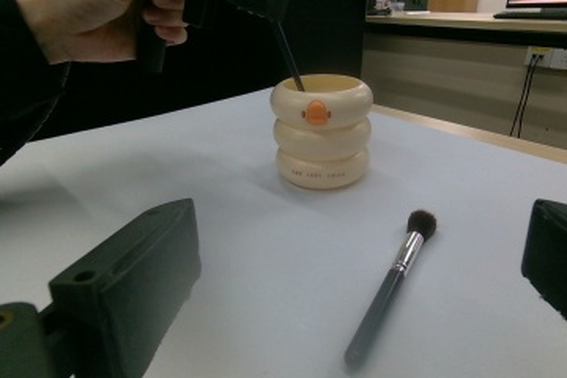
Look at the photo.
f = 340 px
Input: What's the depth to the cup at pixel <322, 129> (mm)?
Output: I'd say 317 mm.
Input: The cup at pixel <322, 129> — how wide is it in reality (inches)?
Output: About 3.8 in across.
